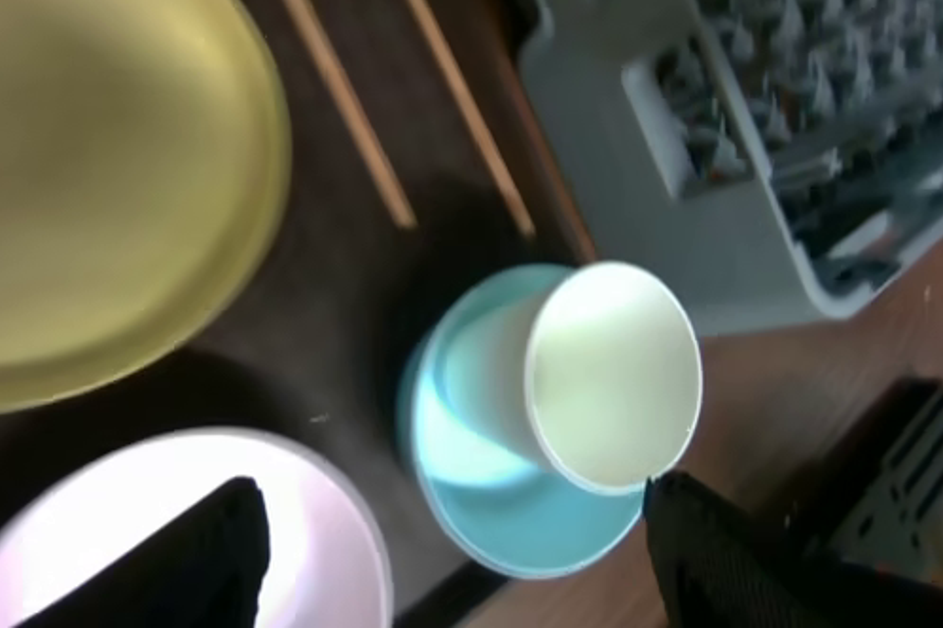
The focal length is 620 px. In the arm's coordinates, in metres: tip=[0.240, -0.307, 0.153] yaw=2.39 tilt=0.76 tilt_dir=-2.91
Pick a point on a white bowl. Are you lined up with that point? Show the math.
White bowl: at (326, 587)
Spot straight below the gripper: (280, 442)
Offset right in the picture ~ 0.022 m
Offset up in the picture ~ -0.051 m
Picture right, in the arm's axes = (cos(yaw), sin(yaw)) = (cos(2.39), sin(2.39)) = (-0.731, 0.683)
Picture up, in the arm's axes = (-sin(yaw), cos(yaw)) = (-0.683, -0.731)
Move = offset right * picture right + offset up * picture up = 0.022 * (-0.731, 0.683) + (-0.051) * (-0.683, -0.731) = (0.019, 0.052) m
Goal = tip + move = (0.240, -0.307) + (0.019, 0.052) = (0.259, -0.255) m
Length of the move = sqrt(0.019**2 + 0.052**2) = 0.055 m
Lined up (within 0.02 m)? 0.055 >= 0.02, so no
